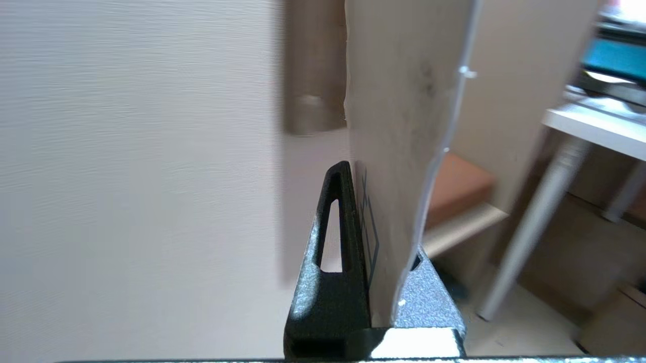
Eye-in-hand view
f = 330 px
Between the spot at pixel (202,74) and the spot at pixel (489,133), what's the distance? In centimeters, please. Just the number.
85.7
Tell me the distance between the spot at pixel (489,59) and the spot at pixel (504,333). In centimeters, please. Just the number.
81.6
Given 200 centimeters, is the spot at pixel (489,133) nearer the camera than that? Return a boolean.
true
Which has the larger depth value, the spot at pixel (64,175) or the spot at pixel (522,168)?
spot at pixel (522,168)
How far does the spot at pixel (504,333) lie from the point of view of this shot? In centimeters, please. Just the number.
101.5
